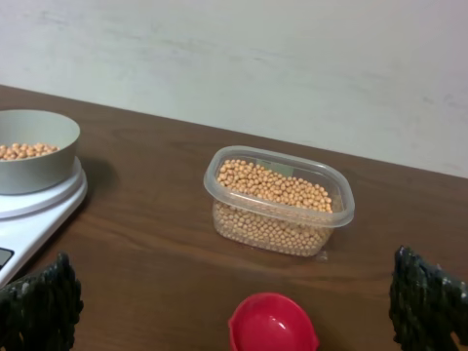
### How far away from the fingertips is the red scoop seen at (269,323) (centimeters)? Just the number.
18.4

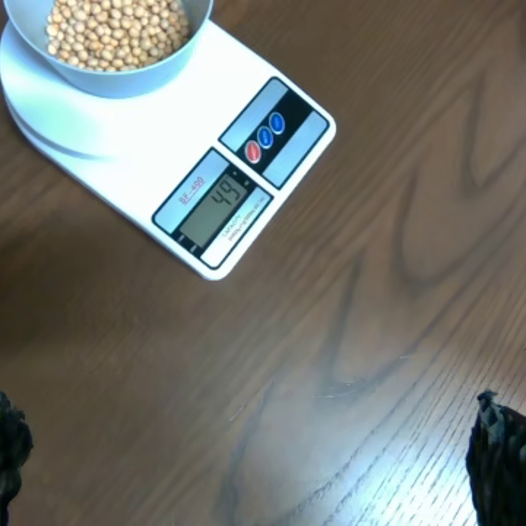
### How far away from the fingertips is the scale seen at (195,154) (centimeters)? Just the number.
25.7

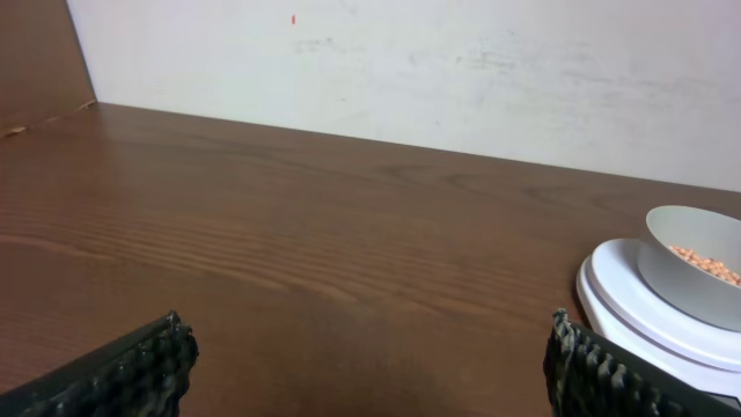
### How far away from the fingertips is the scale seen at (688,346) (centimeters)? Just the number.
30.3

